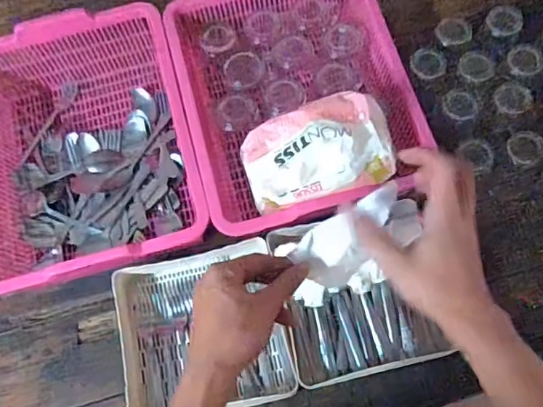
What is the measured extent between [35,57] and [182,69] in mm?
247

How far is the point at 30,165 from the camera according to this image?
817 millimetres

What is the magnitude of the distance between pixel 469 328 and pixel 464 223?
87mm

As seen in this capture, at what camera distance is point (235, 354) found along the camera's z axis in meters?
0.413

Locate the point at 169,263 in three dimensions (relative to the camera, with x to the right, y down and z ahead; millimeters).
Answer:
(-141, 85, 737)

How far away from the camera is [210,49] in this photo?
820 millimetres

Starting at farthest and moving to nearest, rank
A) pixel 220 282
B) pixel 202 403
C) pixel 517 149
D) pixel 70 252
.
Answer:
pixel 70 252, pixel 517 149, pixel 220 282, pixel 202 403

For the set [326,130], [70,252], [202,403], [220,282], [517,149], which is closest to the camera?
[202,403]

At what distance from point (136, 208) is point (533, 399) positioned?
575 millimetres

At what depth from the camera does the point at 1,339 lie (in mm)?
746

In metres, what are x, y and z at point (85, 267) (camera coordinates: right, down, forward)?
(-0.233, 0.082, 0.672)

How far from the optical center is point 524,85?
2.362 feet

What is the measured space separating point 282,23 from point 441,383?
0.570 meters

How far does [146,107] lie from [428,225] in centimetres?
55.8

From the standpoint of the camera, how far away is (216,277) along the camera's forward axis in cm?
44.9

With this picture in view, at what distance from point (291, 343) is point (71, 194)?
398mm

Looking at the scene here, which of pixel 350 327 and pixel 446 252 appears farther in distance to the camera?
pixel 350 327

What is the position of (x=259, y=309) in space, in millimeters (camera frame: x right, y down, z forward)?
(-10, 91, 442)

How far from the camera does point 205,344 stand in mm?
413

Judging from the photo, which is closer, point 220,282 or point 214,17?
point 220,282

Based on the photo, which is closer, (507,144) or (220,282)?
(220,282)

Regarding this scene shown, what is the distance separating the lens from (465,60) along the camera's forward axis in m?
0.752

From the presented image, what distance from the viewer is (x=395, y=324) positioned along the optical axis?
679mm
